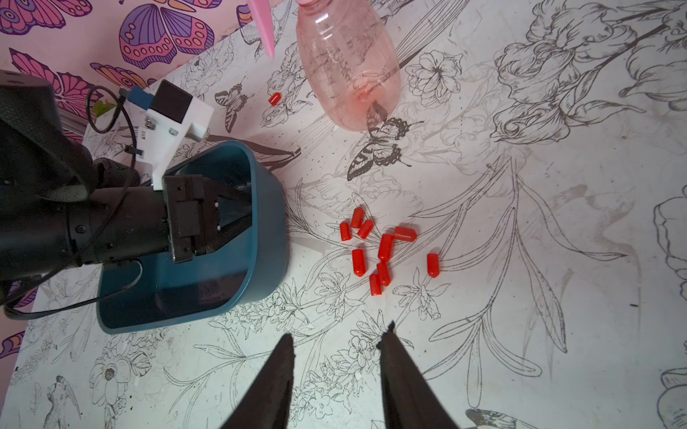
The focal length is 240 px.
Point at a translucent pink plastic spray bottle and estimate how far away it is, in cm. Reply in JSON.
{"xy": [349, 60], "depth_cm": 19.5}
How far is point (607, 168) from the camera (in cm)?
17.3
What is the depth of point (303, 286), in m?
0.250
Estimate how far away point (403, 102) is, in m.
0.257
